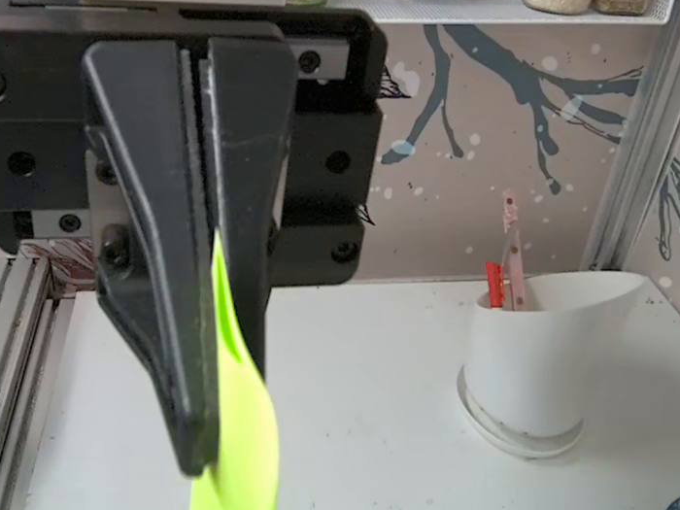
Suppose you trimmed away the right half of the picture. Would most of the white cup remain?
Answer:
No
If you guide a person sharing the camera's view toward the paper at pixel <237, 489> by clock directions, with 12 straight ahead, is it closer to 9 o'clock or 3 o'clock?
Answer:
9 o'clock
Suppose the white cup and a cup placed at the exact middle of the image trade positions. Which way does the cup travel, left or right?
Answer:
Right
